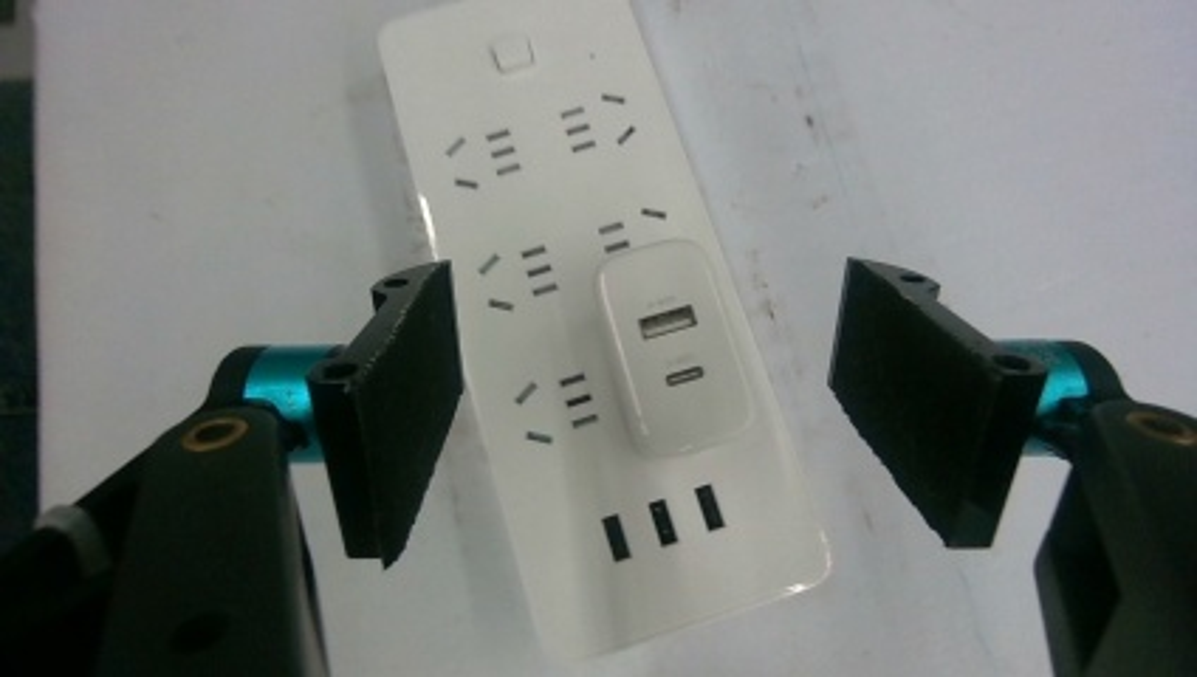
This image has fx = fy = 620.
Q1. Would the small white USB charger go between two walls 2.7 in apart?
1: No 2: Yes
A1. 2

